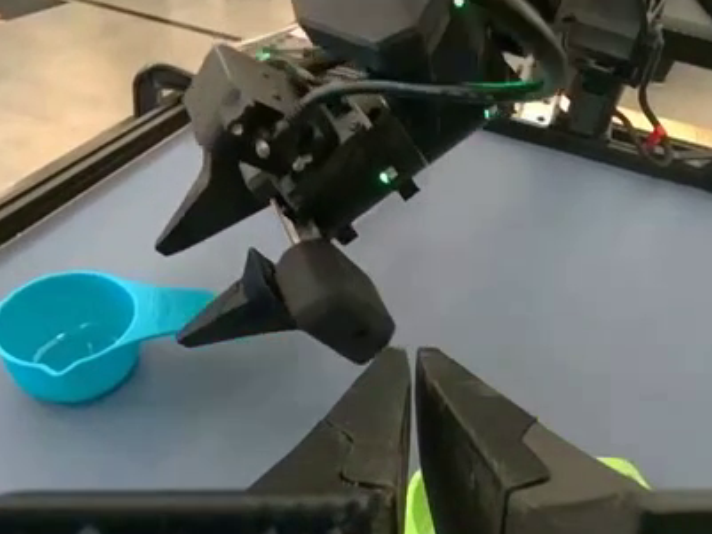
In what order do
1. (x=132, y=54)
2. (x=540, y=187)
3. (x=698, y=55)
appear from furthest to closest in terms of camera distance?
(x=132, y=54) → (x=698, y=55) → (x=540, y=187)

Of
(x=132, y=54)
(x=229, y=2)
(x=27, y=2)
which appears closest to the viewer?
(x=132, y=54)

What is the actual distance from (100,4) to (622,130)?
3.38 metres

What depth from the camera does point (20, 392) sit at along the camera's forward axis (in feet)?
1.00

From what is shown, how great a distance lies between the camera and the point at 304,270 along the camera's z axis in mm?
243

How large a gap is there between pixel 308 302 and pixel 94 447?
14.4 centimetres

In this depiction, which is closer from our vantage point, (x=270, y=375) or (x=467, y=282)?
(x=270, y=375)

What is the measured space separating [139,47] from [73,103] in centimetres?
68.4

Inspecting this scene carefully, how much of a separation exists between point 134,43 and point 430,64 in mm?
3042

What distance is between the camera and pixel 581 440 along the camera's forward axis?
12.79 inches

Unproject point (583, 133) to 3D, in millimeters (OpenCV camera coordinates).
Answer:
(239, -140, 602)

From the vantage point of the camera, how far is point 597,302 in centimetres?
42.4

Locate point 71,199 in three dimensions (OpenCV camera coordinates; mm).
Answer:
(-219, -52, 444)

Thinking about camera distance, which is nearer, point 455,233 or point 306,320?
point 306,320

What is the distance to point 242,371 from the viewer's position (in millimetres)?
335

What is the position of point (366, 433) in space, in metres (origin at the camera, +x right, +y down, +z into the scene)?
(0.001, 0.020, 0.070)

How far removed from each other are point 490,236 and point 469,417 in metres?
0.41

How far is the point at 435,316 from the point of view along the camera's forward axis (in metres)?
0.39

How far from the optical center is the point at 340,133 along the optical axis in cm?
26.6

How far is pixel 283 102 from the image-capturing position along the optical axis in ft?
0.83

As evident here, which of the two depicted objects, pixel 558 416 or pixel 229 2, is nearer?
pixel 558 416

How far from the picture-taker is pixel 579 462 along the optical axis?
63 millimetres

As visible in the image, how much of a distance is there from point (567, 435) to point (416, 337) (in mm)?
107
